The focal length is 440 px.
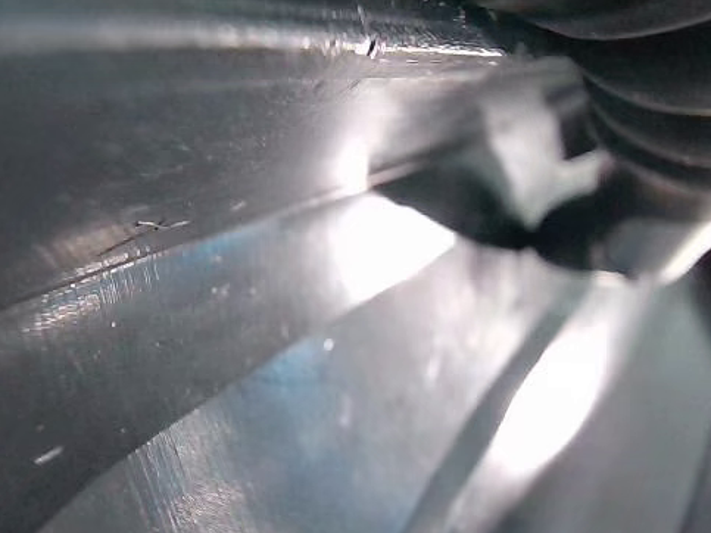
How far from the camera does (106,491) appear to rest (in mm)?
71

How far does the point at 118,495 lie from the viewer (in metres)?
0.072

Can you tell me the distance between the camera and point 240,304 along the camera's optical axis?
73 mm

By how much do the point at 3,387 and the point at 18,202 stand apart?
0.023 meters

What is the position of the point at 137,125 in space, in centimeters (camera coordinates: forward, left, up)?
(4.3, 2.1, 1.4)

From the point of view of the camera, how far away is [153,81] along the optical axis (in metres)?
0.040

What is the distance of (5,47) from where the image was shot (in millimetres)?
32

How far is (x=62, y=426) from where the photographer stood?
0.182 ft

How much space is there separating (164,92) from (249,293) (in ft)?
0.124

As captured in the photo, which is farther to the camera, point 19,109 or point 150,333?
point 150,333

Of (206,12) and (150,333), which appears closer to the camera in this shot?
(206,12)

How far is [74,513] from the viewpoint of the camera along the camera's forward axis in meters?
0.069

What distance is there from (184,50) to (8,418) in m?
0.046

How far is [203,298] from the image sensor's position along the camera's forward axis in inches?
2.64

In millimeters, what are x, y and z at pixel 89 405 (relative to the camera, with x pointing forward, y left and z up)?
(57, 34, -18)

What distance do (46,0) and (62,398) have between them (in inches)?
1.73

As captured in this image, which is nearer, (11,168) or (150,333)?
(11,168)

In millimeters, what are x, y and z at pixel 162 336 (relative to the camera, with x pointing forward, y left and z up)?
(64, 28, -10)

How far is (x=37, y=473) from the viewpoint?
6.1 centimetres
